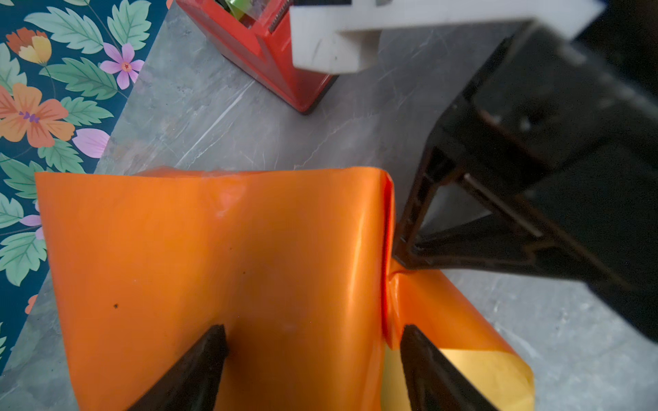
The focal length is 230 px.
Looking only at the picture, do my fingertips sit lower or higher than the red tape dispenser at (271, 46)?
Lower.
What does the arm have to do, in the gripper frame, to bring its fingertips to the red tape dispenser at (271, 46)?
Left 30 mm / up 107 mm / forward 110 mm.
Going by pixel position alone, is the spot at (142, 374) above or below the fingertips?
Below.
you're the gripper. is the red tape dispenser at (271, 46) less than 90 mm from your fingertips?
No.
